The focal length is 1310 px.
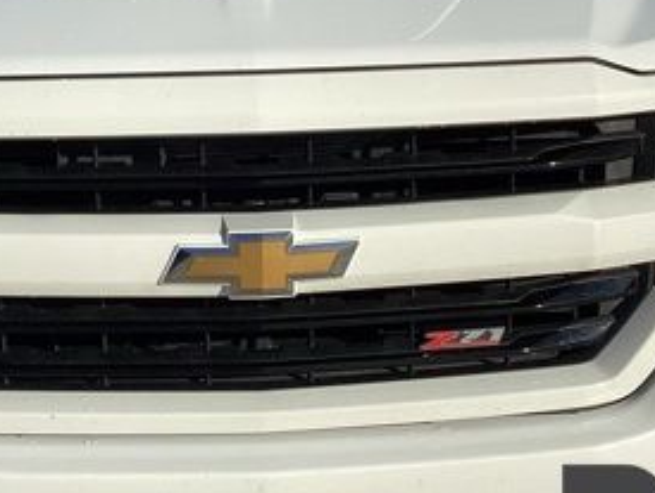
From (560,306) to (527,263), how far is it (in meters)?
0.13

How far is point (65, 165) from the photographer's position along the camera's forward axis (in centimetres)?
198

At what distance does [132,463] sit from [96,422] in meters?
0.09

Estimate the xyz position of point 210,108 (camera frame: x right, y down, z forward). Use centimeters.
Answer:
(-17, -21, 194)

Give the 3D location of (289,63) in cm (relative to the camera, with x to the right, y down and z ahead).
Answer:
(-6, -28, 198)

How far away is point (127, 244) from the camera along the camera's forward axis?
77.2 inches

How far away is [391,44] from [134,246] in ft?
1.67

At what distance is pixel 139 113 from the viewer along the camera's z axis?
1.94 m

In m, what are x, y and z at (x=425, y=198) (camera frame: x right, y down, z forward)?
(0.15, -0.08, 2.08)

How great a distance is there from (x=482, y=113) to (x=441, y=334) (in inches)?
14.8

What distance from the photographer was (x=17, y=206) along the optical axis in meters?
2.00

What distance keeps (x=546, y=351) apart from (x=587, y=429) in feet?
0.47

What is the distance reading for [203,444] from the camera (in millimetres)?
2031

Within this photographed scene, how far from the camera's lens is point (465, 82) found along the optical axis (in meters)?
2.02

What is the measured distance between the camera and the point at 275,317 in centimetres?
206

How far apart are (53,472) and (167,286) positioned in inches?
12.9

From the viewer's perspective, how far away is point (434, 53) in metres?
2.03

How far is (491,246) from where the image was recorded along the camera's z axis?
2.05 meters
